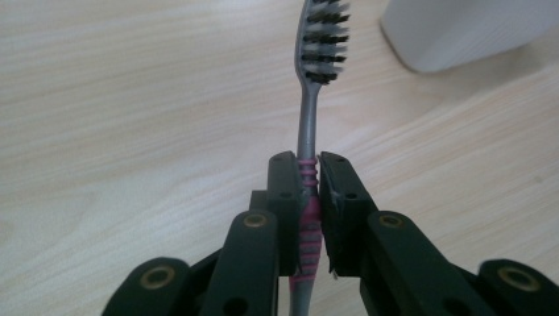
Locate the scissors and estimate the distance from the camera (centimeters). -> not in the image
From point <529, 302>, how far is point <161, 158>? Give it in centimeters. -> 18.0
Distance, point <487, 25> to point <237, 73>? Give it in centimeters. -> 16.9
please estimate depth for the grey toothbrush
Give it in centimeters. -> 10.4
